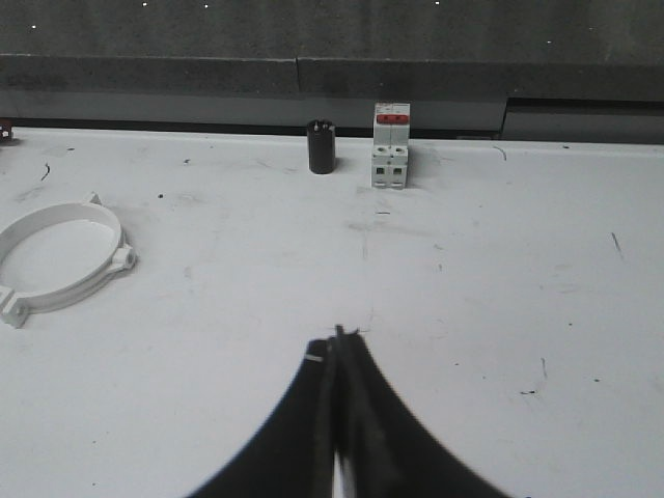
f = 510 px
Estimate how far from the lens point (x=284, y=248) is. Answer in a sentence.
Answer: From the lens, point (x=284, y=248) is about 47.4cm away.
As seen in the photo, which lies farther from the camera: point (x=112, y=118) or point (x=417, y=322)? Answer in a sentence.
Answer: Checking point (x=112, y=118) against point (x=417, y=322), the farther from the camera turns out to be point (x=112, y=118).
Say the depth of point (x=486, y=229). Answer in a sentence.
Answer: Relative to the camera, point (x=486, y=229) sits at a depth of 48.0cm.
